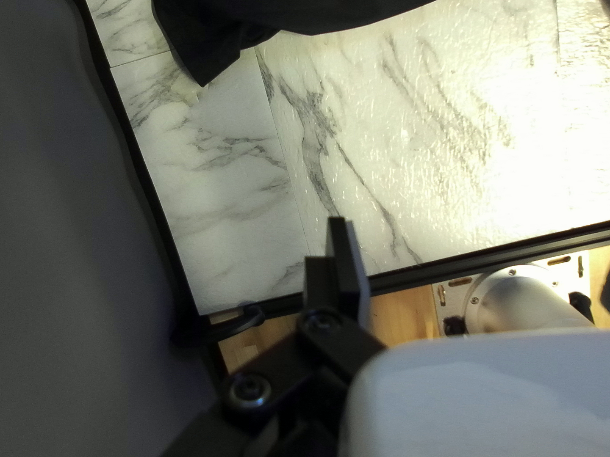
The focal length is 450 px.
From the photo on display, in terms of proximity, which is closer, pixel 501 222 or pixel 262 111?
pixel 262 111

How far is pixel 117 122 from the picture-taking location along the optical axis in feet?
1.670

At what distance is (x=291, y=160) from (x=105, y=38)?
0.233 meters

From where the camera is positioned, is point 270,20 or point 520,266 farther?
point 520,266

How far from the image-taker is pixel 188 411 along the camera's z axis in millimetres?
555

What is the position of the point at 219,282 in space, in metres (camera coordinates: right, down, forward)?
(-0.106, 0.068, 0.573)

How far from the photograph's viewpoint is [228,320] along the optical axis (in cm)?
58.6

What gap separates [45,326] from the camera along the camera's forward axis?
1.135 feet

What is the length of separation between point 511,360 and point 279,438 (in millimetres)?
51

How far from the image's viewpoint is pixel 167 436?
0.493 m

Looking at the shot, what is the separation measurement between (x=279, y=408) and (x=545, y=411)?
0.050 m

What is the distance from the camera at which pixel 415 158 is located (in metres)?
0.530

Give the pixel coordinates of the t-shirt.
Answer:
(303, 12)

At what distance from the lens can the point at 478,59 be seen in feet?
1.634

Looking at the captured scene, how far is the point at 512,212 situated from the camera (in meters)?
0.549

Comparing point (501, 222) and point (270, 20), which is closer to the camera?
point (270, 20)

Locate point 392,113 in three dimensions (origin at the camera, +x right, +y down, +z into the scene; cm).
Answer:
(9.5, -12.5, 51.4)

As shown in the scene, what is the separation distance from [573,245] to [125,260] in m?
0.504
